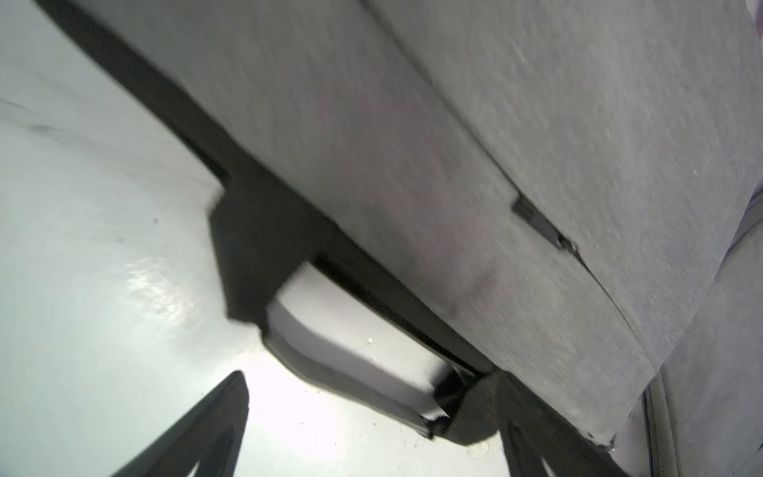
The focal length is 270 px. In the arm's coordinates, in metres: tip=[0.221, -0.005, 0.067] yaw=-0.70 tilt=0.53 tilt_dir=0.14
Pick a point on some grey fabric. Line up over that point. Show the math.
Grey fabric: pixel (608, 96)
Spot straight below the gripper: (342, 328)
Offset right in the picture ≈ 0.119 m
Offset up in the picture ≈ 0.109 m
Picture right, in the arm's axes = (cos(yaw), sin(yaw)) = (cos(-0.70), sin(-0.70)) = (0.765, -0.644)
Picture up, in the arm's axes = (-sin(yaw), cos(yaw)) = (0.644, 0.765)
Move = offset right * picture right + offset up * picture up = 0.119 * (0.765, -0.644) + 0.109 * (0.644, 0.765) = (0.161, 0.007) m
Target = tip + move = (0.221, -0.005) + (0.161, 0.007) = (0.382, 0.002) m
Length of the move = sqrt(0.161^2 + 0.007^2) = 0.161 m
Already lined up (within 0.02 m)? 0.161 >= 0.02, so no
